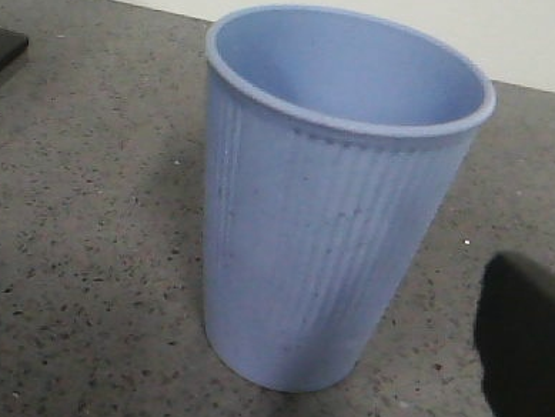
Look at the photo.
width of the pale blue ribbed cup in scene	6.5 centimetres
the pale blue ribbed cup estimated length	11.6 centimetres
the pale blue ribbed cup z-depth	16.7 centimetres
